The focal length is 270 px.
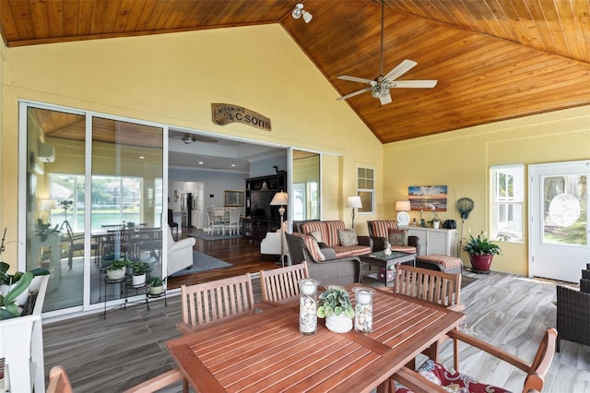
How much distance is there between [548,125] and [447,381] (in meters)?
5.60

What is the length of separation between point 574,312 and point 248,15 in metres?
5.69

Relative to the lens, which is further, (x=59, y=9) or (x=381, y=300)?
(x=59, y=9)

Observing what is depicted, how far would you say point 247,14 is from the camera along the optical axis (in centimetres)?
445

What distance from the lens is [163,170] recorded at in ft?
12.8

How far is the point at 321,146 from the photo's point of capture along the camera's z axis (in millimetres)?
6051

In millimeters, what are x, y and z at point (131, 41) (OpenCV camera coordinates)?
(-2224, -2099, 3619)

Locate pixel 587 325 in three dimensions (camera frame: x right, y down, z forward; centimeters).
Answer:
(257, 113, 234)

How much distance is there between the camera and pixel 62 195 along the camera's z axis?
322 cm

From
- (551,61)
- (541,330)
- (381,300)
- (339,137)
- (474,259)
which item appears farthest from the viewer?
(339,137)

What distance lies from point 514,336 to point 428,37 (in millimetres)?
4341

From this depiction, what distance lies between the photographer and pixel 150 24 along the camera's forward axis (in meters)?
3.60

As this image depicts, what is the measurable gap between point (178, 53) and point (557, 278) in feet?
24.3

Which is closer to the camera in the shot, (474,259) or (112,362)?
(112,362)

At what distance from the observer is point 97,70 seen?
337cm

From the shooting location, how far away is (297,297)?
2.19 m

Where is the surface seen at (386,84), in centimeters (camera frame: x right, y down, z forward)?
(120, -147, 349)

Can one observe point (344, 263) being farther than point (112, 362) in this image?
Yes

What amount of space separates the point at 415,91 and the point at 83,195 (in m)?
5.91

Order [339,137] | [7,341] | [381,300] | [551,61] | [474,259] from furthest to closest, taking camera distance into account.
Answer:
[339,137] → [474,259] → [551,61] → [381,300] → [7,341]

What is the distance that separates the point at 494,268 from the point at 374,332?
557 centimetres

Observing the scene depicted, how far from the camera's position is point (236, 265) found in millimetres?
5668

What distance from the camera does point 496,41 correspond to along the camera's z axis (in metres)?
3.96
